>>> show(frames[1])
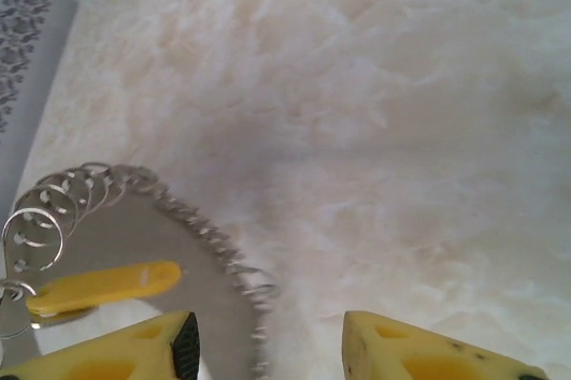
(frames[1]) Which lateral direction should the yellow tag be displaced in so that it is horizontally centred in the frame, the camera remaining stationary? Right.
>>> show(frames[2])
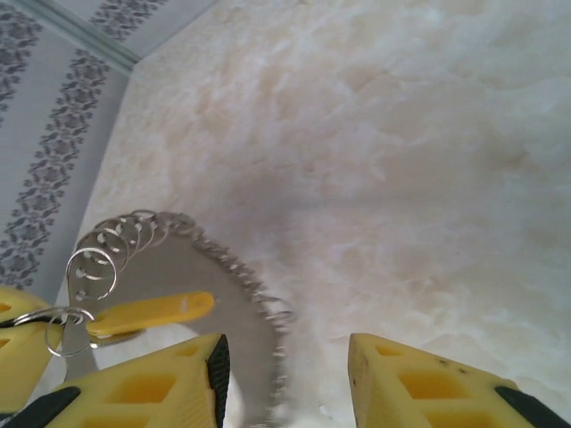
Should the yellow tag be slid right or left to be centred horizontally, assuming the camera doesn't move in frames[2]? Right.
